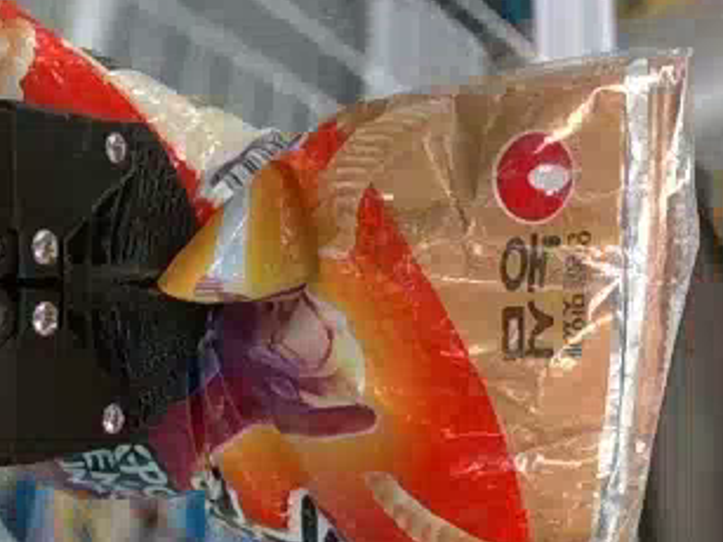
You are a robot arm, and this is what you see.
Looking through the camera, pixel (x=705, y=109) is about 18.5 in away.
Measured from the camera, the closer of pixel (x=12, y=321) and pixel (x=144, y=538) is pixel (x=12, y=321).
The z-distance from the camera to pixel (x=705, y=102) is 18.4 in.
Pixel (x=1, y=420) is at a depth of 5.2 in.
Measured from the camera, pixel (x=712, y=406) is 45.4 in away.
The estimated depth of pixel (x=20, y=514) from the camera is 19.6 in.
